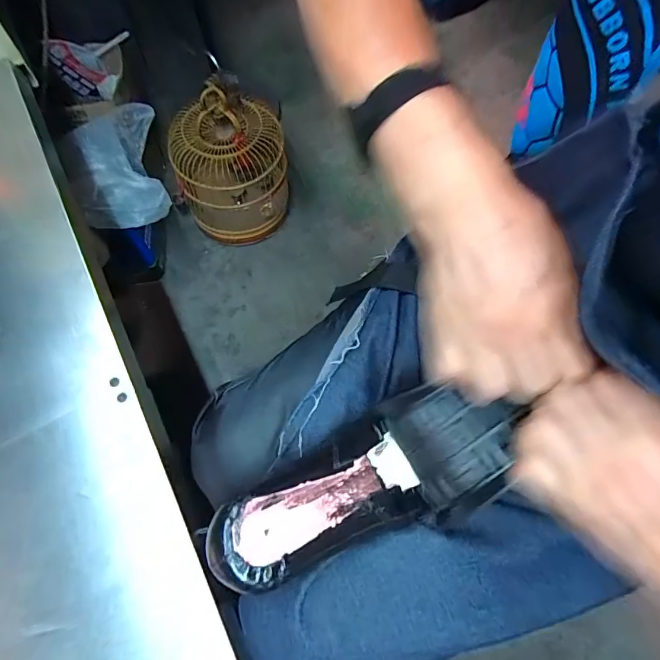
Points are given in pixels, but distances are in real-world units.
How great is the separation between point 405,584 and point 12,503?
0.367 m

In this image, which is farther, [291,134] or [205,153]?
[291,134]

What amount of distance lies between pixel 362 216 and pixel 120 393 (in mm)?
1168

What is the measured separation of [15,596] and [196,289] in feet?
3.380

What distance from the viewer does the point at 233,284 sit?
1.319 meters

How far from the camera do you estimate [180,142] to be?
1.061m

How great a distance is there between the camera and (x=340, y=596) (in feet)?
1.017

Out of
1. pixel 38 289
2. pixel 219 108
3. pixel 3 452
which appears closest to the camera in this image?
pixel 3 452

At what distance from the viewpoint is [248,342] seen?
1.208m

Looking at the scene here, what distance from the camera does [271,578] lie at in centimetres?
27.3

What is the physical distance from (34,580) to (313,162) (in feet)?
5.433

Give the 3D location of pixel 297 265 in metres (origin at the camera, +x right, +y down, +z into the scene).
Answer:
(-0.119, -0.231, 1.376)

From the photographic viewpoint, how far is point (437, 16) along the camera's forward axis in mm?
256

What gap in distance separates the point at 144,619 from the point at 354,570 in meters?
0.191

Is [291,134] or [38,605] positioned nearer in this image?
[38,605]

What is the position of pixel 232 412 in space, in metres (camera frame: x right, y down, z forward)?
(-0.102, 0.084, 0.405)

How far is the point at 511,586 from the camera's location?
0.322m

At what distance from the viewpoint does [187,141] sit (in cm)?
106.6

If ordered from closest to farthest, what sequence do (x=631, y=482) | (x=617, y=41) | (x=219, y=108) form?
(x=617, y=41) → (x=631, y=482) → (x=219, y=108)

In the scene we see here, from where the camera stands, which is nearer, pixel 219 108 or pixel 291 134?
pixel 219 108

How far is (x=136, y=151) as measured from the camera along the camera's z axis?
1.028 m

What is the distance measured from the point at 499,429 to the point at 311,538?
6.06 inches

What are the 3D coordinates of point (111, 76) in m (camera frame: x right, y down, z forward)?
(-0.720, -0.834, 1.216)
